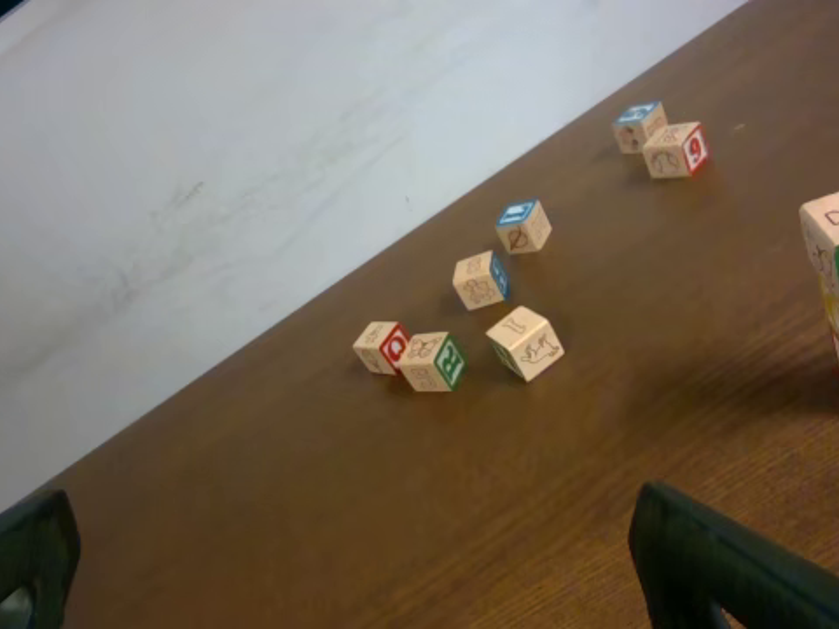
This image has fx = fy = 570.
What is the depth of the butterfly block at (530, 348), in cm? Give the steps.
Real span: about 4.0 cm
Opposite edges: (505, 316), (545, 367)
Span in the image = sqrt((545 - 505)^2 + (367 - 316)^2) = 65 px
Depth = focal length * real span / span in the image = 570 * 4.0 / 65 = 35.1 cm
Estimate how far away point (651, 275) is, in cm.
36.7
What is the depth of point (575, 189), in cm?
50.6
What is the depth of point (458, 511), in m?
0.308
